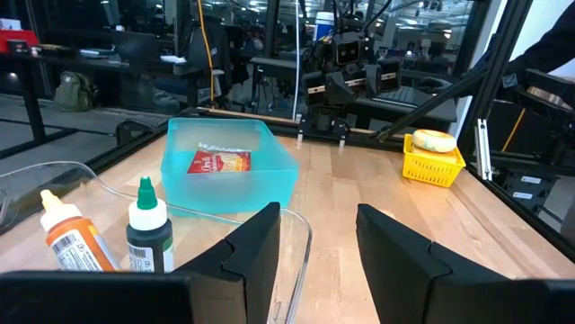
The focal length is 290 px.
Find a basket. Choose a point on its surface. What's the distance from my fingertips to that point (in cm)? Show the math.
Where the fingertips would meet: pixel (317, 216), depth ≈ 11.0 cm
Basket: pixel (432, 171), depth ≈ 58.3 cm
Ahead = object depth - fingertip depth = 58.3 - 11.0 = 47.3 cm
Right of the fingertips ≈ 27.7 cm
Down from the fingertips ≈ -0.6 cm
Total distance = √(ahead² + right² + down²) = √(47.3² + 27.7² + (-0.6)²) = 54.8 cm
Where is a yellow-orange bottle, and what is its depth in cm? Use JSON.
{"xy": [75, 239], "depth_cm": 23.9}
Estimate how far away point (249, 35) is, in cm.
341.9
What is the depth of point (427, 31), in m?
3.29
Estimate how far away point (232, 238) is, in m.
0.07
